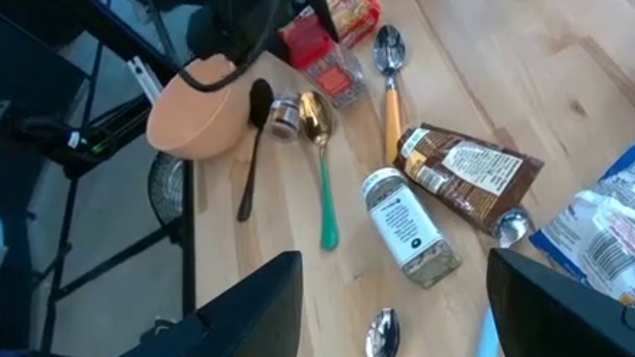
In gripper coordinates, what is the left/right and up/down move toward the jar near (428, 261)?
Right: 4.3 centimeters, then down: 12.5 centimeters
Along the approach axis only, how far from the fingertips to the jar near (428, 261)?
Roughly 23.7 centimeters
